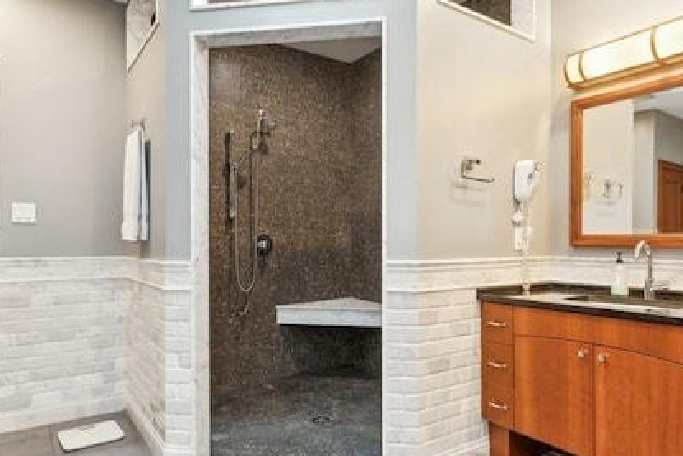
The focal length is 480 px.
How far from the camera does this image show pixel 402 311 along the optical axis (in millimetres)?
2245

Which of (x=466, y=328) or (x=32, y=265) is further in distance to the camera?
(x=32, y=265)

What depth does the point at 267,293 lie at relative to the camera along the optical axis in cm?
385

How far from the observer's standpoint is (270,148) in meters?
3.88

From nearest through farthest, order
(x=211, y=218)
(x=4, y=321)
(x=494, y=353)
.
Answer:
(x=494, y=353)
(x=4, y=321)
(x=211, y=218)

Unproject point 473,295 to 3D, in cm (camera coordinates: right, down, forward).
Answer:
(69, 35, 242)

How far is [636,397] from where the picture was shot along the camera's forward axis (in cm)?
184

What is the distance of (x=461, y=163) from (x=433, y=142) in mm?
202

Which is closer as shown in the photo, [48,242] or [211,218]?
[48,242]

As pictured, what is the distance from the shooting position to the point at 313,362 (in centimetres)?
400

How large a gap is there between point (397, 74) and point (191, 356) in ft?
5.66

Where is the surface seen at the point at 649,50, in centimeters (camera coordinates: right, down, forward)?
(151, -86, 230)

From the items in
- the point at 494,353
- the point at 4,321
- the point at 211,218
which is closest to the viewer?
the point at 494,353

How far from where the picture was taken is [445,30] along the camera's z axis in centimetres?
235

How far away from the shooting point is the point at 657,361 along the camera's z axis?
178 cm

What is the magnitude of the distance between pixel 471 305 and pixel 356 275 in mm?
1817

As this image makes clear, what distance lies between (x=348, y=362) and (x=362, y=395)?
75cm

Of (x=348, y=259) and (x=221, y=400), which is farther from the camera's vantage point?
(x=348, y=259)

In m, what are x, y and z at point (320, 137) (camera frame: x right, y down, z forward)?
(-0.17, -0.76, 4.11)

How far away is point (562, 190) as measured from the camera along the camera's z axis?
2728 millimetres

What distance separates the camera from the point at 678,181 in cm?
225

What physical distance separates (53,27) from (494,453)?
3.62 metres

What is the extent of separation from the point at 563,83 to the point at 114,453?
128 inches
